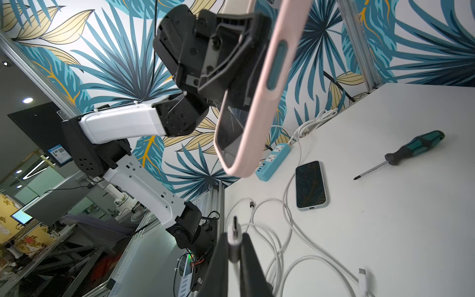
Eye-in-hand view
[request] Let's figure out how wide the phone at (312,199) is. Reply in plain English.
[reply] I'd put it at 2.8 inches.
